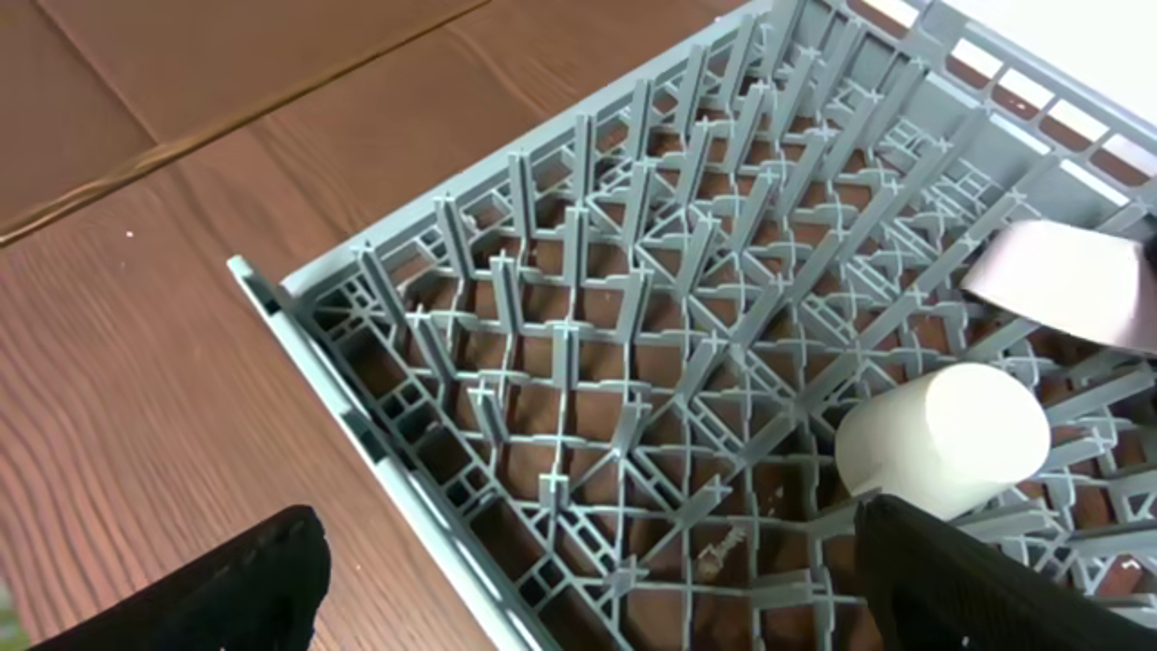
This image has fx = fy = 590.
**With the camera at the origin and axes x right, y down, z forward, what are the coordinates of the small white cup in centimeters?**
(16.6, 5.2, 26.6)

